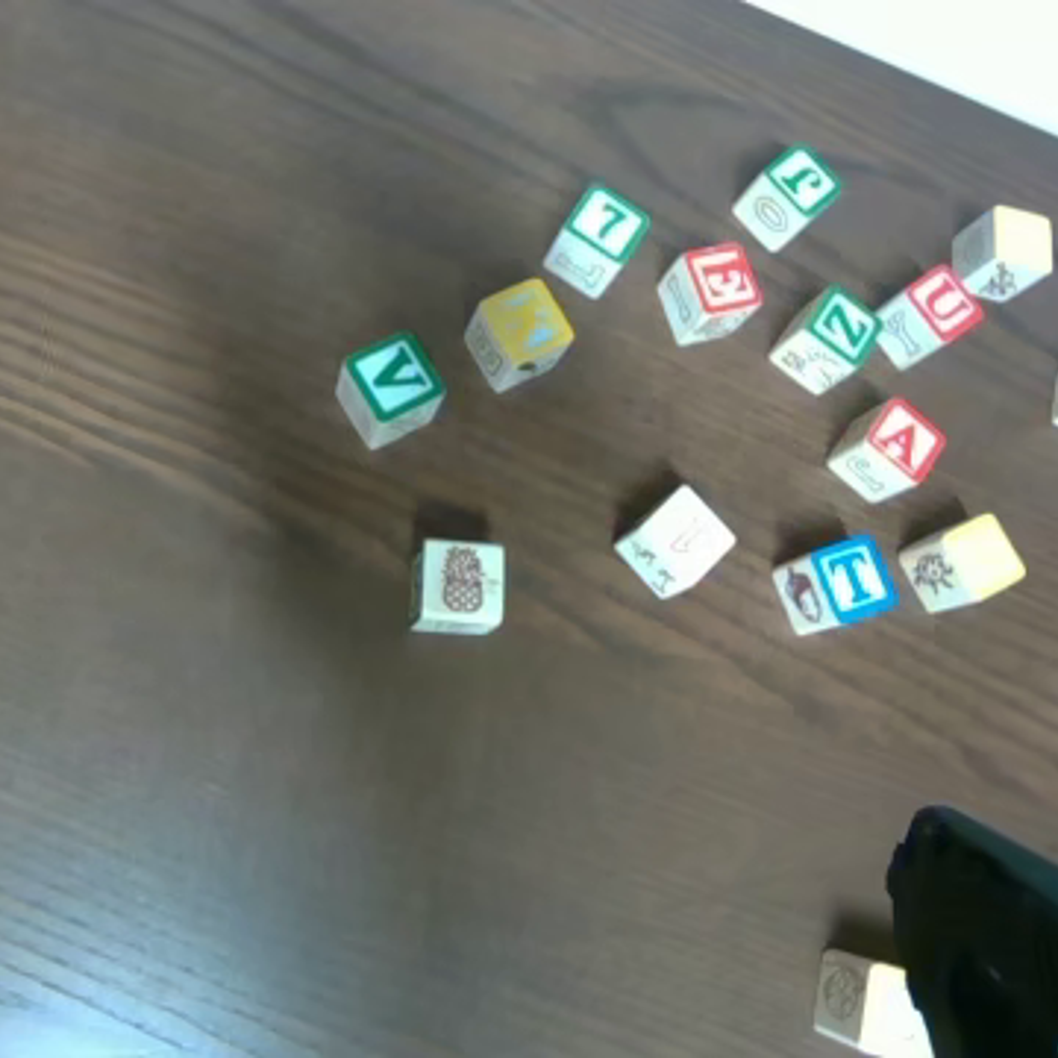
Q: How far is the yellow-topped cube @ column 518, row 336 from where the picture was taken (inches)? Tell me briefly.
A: The camera is separated from the yellow-topped cube @ column 518, row 336 by 15.1 in.
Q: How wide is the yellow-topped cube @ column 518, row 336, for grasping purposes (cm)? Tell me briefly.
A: The width across the yellow-topped cube @ column 518, row 336 works out to 3.9 cm.
